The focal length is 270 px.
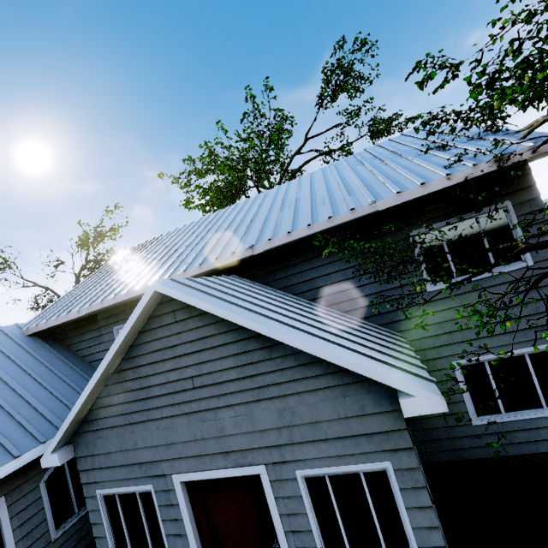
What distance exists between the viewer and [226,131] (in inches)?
616

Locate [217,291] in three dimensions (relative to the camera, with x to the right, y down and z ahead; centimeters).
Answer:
(-102, 32, 498)

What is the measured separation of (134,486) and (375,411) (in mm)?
4480

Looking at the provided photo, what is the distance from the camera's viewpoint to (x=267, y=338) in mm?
4117

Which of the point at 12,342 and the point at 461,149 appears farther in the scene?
the point at 12,342

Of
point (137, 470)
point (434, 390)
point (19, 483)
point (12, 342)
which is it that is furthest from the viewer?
point (12, 342)

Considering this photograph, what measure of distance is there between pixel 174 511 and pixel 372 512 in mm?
3263

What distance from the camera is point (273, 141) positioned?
17344mm

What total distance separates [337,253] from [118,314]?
7.04m

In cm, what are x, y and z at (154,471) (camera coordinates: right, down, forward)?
(-207, 342, 474)

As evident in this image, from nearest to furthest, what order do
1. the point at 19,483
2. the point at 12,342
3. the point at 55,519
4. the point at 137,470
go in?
the point at 137,470 → the point at 19,483 → the point at 55,519 → the point at 12,342

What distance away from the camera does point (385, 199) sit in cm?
580

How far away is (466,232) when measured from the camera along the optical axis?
5.95 meters

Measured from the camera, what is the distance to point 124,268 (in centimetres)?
1059

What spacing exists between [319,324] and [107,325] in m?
7.42

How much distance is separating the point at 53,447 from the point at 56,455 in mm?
166

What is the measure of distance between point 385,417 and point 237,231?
638cm

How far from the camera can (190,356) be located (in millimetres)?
4516

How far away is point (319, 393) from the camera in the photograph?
3904 millimetres

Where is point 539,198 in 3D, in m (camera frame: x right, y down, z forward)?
(5.35, -1.53, 5.53)

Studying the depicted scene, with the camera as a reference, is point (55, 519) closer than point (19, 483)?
No

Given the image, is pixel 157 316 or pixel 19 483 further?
pixel 19 483

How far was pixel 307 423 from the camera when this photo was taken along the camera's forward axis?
13.0 ft
